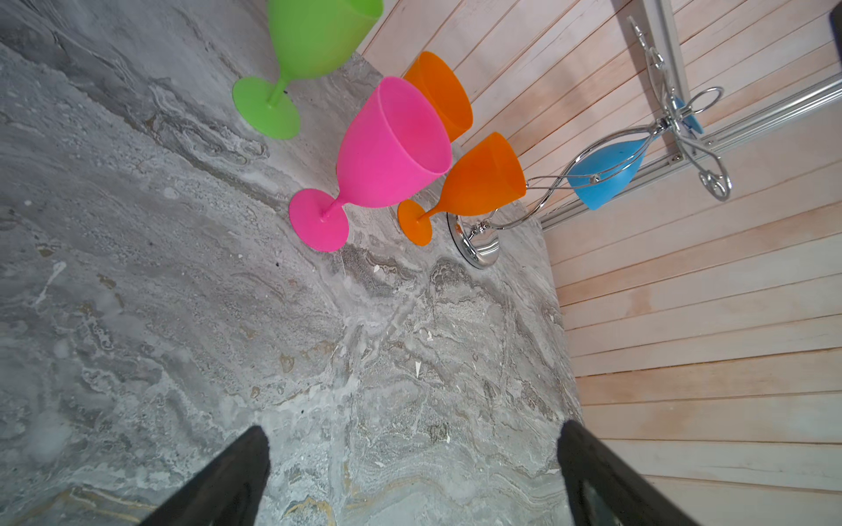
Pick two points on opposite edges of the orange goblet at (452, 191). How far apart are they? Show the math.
Physical span ≈ 18.5 cm
Endpoints: (398, 219), (518, 159)
Span in pixels = √((518 − 398)² + (219 − 159)²) = 134 px
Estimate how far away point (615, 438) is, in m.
0.70
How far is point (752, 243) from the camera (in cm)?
62.9
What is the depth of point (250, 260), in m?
0.28
